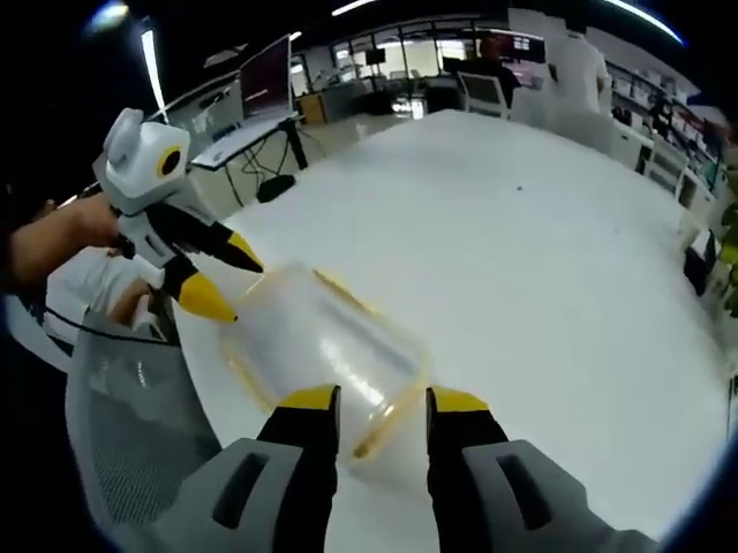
What depth would a depth sensor at the camera report for the container at 323,346?
[A] 148 millimetres [B] 54 millimetres [C] 246 millimetres [D] 89 millimetres

C

What depth would a depth sensor at the camera report for the surface at 316,318?
[A] 565 millimetres [B] 269 millimetres [C] 1186 millimetres

B

What depth would a depth sensor at the camera report for the surface at 468,263?
[A] 35 millimetres [B] 70 millimetres [C] 141 millimetres [D] 284 millimetres

D

What depth would a depth sensor at the camera report for the surface at 461,190?
[A] 233 millimetres [B] 390 millimetres [C] 139 millimetres [D] 83 millimetres

B

What depth would a depth sensor at the camera report for the surface at 381,218?
[A] 171 millimetres [B] 804 millimetres [C] 1746 millimetres [D] 370 millimetres

D

What depth would a depth sensor at the camera report for the surface at 343,348?
[A] 241 millimetres [B] 413 millimetres [C] 82 millimetres [D] 140 millimetres

A

Along the viewing direction, how far away is the surface at 277,120?
[A] 508 millimetres [B] 878 millimetres

A

